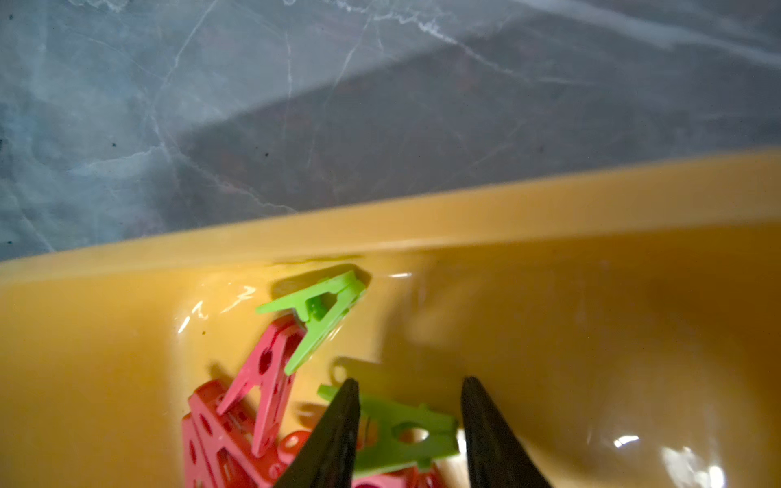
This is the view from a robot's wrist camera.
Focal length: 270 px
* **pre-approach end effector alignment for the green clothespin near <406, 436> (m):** right: 0.002, down: 0.018
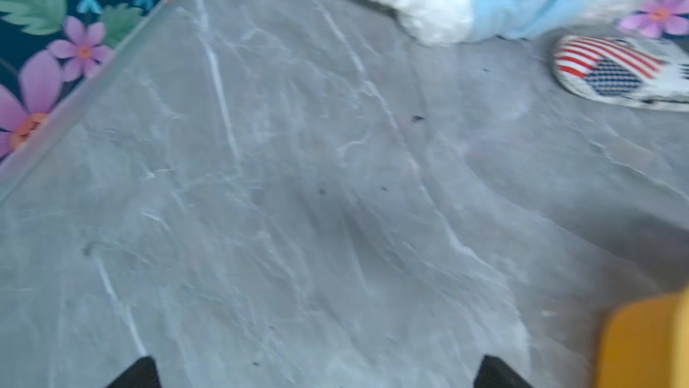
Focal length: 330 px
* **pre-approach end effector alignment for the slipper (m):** right: 0.273, up: 0.046
